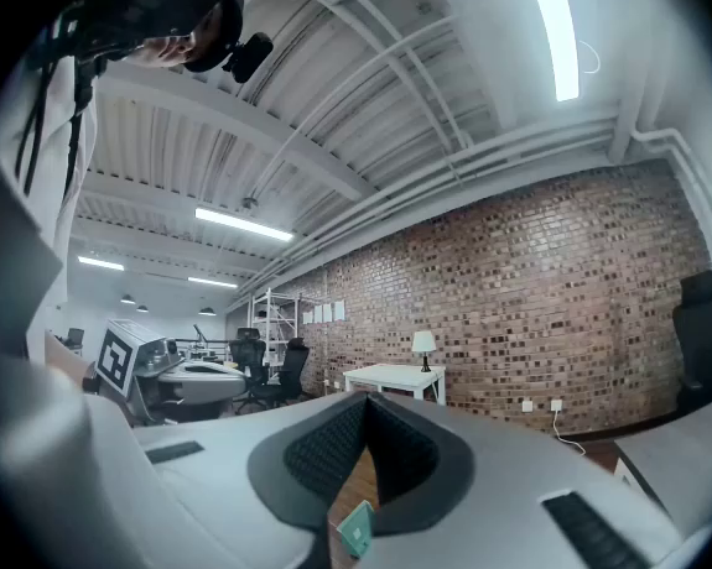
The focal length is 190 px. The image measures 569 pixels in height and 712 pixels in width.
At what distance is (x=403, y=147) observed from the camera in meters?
1.585

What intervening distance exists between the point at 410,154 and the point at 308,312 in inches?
107.74

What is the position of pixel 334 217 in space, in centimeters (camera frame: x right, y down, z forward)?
(-32.3, -101.2, 272.4)

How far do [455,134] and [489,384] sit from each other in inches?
88.02

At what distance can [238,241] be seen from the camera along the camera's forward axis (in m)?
3.300

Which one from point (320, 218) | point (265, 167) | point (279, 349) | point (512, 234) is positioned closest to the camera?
point (512, 234)

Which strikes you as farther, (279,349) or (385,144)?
(279,349)

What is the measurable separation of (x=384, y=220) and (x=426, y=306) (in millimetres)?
1215

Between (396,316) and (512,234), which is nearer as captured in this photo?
(512,234)

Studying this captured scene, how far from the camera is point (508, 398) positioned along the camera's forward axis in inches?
42.13

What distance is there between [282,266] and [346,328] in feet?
6.443

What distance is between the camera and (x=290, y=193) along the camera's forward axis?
221.0 centimetres

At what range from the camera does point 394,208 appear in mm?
1966

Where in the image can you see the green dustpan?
[356,528]

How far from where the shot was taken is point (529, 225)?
118.0 centimetres

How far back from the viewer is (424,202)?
6.356 feet

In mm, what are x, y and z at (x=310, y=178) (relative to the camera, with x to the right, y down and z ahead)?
(-543, -1224, 1997)

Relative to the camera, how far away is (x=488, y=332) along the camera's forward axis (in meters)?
1.317
